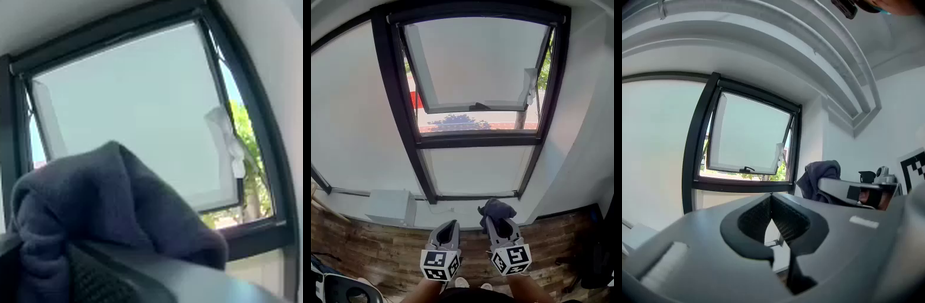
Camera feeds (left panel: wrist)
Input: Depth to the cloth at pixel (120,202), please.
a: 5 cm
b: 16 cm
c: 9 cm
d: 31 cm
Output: c
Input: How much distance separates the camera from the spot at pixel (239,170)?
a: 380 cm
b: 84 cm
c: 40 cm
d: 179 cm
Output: b
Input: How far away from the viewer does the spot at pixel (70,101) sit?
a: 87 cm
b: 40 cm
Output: a
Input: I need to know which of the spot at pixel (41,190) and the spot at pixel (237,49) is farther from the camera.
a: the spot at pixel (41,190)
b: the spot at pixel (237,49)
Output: b
